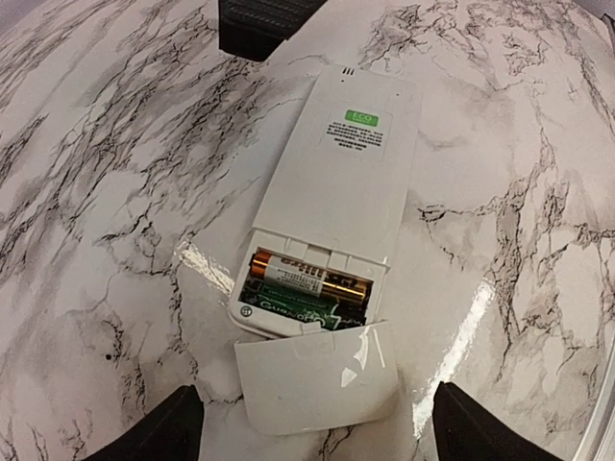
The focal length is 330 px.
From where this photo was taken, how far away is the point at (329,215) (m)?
0.123 m
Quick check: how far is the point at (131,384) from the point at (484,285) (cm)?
15.8 cm
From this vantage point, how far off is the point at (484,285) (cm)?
12.9 cm
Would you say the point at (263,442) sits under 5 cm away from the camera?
no
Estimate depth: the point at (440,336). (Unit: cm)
12.1 cm
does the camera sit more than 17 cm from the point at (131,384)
no
